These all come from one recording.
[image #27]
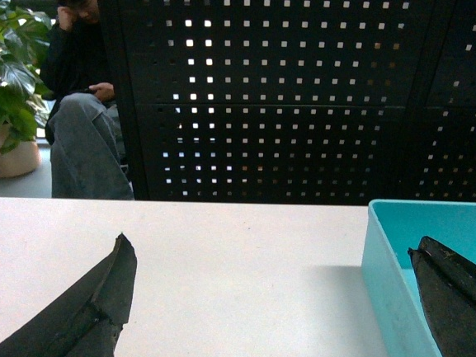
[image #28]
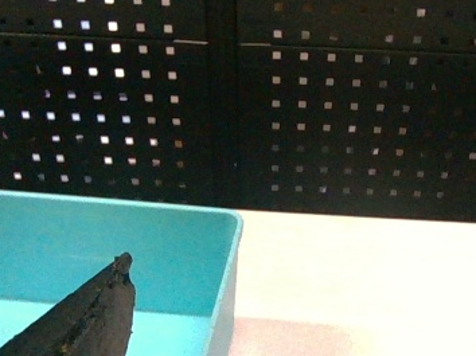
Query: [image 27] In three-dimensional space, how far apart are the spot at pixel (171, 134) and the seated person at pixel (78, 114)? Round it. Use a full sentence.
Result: The estimated distance from the seated person at pixel (78, 114) to the spot at pixel (171, 134) is 43 centimetres.
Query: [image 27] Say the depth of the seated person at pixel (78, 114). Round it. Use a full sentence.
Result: The camera sees the seated person at pixel (78, 114) at a depth of 102 centimetres.
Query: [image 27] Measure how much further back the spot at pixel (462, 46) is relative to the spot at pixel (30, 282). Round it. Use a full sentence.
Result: The spot at pixel (462, 46) is more remote from the camera than the spot at pixel (30, 282) by 23 centimetres.
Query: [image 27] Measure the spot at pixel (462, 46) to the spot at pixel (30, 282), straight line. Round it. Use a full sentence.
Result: The spot at pixel (30, 282) lies at a distance from the spot at pixel (462, 46) of about 84 centimetres.
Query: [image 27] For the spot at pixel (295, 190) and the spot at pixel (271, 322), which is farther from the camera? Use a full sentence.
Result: Of the spot at pixel (295, 190) and the spot at pixel (271, 322), the more remote from the camera is the spot at pixel (295, 190).
